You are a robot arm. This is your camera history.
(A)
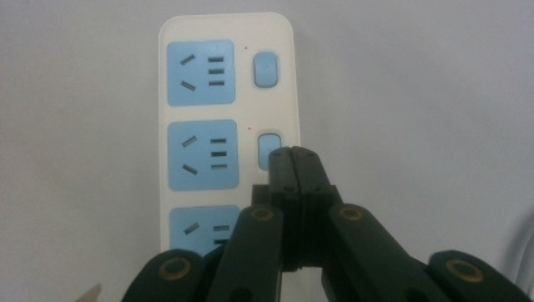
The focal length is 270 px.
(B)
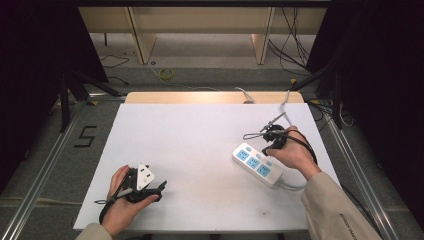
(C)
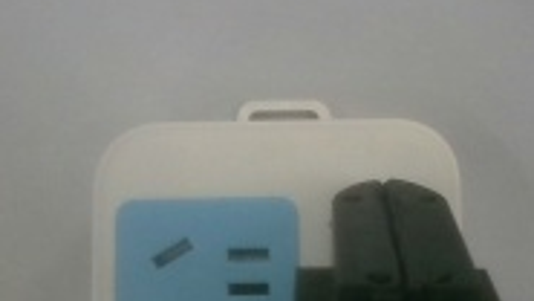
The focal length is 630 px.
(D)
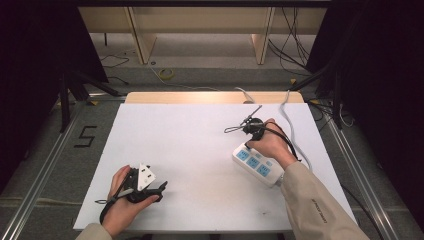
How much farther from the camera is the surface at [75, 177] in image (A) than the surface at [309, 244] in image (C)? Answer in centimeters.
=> 4.2 centimetres.
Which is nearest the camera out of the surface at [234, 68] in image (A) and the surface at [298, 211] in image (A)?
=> The surface at [298, 211] in image (A).
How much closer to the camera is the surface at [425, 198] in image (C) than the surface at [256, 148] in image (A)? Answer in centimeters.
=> 3.7 centimetres.
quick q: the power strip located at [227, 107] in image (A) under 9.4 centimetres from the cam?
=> No.
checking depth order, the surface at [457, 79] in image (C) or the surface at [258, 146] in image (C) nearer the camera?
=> The surface at [258, 146] in image (C).
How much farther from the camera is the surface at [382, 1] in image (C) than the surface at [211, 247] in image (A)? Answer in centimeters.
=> 2.4 centimetres.
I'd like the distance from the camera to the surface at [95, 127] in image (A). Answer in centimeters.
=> 16.4 centimetres.
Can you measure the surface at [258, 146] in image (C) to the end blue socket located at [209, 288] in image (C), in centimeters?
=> 2.8 centimetres.
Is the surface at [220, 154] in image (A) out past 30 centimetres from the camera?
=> No.
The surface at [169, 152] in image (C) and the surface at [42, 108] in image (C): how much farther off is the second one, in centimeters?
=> 3.2 centimetres.
